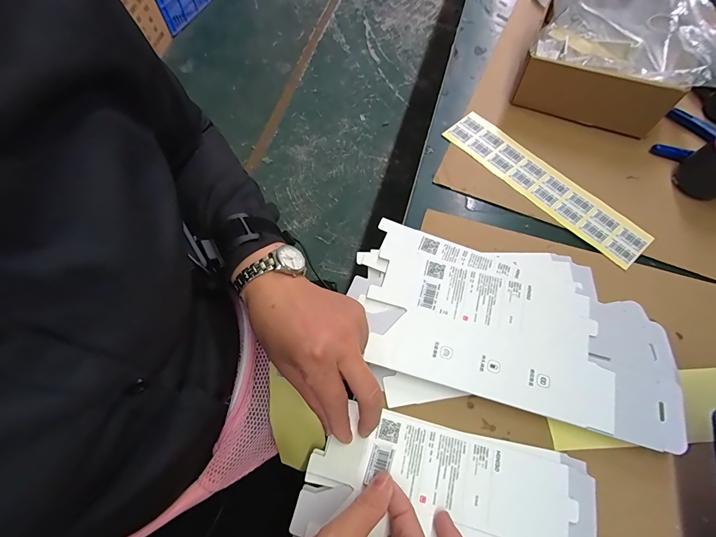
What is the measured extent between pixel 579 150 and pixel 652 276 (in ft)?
0.582

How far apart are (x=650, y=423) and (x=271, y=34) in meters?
2.083

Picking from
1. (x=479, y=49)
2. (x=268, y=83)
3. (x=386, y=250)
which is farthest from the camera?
(x=268, y=83)

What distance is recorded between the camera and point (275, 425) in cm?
33.7

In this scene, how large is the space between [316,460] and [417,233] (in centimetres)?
23.8

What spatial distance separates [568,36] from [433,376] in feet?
1.521

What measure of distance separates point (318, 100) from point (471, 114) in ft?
4.142

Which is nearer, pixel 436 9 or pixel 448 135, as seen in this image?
pixel 448 135

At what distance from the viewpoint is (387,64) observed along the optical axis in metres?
1.650

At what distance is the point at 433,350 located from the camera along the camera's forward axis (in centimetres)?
32.1

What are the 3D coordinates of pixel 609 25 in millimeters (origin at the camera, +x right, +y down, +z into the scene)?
(328, -317, 459)

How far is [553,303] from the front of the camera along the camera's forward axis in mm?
336

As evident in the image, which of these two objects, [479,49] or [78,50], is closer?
[78,50]

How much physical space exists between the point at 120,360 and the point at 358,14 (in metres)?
2.149

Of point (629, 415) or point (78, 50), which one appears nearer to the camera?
point (78, 50)

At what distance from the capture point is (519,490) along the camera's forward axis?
0.917ft

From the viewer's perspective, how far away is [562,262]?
1.205ft

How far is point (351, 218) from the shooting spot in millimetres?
1284

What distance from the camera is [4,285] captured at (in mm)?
145

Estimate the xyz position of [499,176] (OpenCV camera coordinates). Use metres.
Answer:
(0.173, -0.113, 0.429)

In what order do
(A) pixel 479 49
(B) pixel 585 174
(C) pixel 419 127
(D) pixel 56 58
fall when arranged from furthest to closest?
(C) pixel 419 127, (A) pixel 479 49, (B) pixel 585 174, (D) pixel 56 58

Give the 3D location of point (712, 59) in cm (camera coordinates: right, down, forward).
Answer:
(39.1, -23.0, 38.7)

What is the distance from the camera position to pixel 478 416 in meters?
0.314
